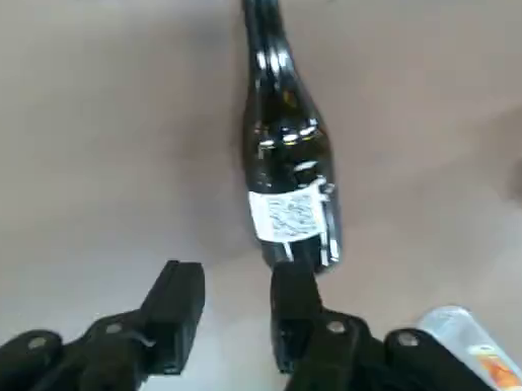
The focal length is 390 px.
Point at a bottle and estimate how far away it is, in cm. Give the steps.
Location: (287, 156)
Edge pixels: (244, 113), (314, 104)
Size in pixels = √((314 − 244)² + (113 − 104)²) = 71 px
Physical size ≈ 6.5 cm
Depth = focal length × physical size ÷ size in pixels = 390 × 6.5 ÷ 71 = 35.7 cm
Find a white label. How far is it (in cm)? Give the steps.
Location: (285, 217)
Edge pixels: (253, 220), (322, 207)
Size in pixels = √((322 − 253)² + (220 − 207)²) = 70 px
Physical size ≈ 6.5 cm
Depth = focal length × physical size ÷ size in pixels = 390 × 6.5 ÷ 70 = 36.2 cm
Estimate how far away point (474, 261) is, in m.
0.541
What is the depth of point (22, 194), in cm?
37.3
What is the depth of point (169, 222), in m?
0.418
